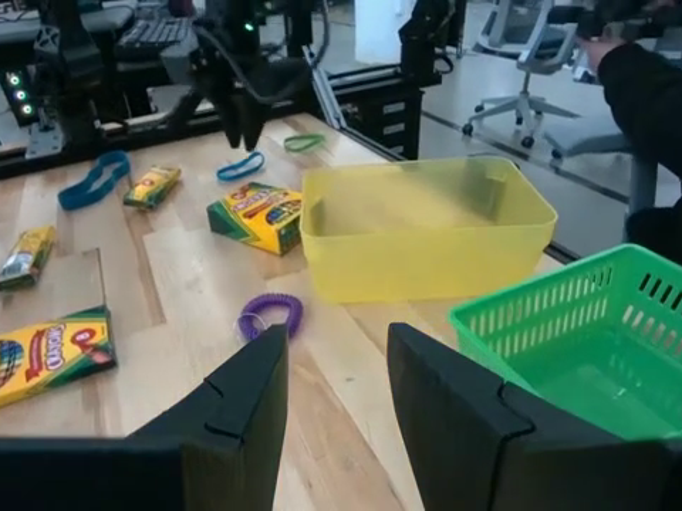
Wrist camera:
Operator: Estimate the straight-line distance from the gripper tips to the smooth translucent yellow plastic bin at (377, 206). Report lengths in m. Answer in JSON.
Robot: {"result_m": 0.352}
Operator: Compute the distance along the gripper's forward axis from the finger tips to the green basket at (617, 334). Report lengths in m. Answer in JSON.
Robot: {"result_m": 0.182}
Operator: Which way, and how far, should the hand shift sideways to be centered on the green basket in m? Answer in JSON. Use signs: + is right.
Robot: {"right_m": 0.209}
